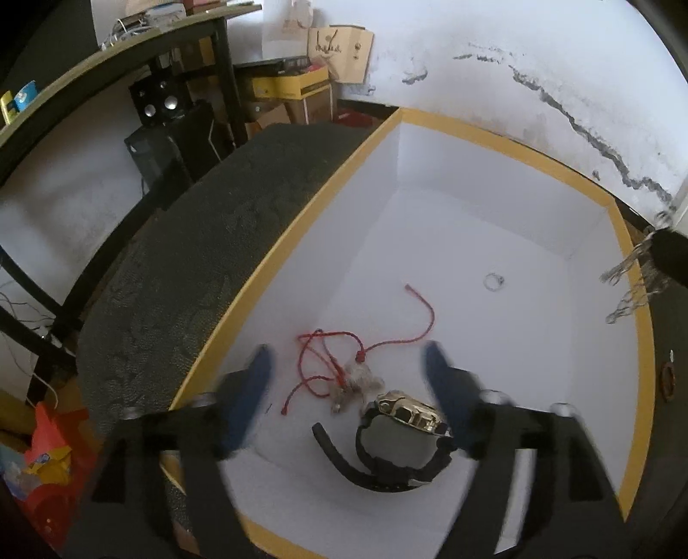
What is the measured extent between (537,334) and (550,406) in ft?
0.23

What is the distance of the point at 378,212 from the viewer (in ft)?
0.84

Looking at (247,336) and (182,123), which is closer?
(247,336)

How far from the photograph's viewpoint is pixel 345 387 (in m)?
0.18

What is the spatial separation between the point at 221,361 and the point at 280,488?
0.378 feet

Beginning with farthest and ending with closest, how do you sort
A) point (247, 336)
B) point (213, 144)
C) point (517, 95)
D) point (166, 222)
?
point (517, 95) → point (213, 144) → point (166, 222) → point (247, 336)

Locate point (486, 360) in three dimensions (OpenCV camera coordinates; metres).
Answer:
(0.114, 0.066, 0.185)

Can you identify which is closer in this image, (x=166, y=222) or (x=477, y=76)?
(x=166, y=222)

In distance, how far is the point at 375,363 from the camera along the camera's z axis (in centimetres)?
18.9

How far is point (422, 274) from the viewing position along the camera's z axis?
0.23 meters

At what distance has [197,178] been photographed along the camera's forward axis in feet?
2.57

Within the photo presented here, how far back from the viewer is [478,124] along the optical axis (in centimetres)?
115.3

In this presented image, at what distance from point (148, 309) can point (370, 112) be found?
1.58 m

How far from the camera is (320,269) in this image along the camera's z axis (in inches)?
6.96

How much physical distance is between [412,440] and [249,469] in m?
0.12

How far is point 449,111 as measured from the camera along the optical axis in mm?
1169

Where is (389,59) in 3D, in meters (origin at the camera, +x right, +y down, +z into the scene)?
(0.238, -1.181, 1.042)
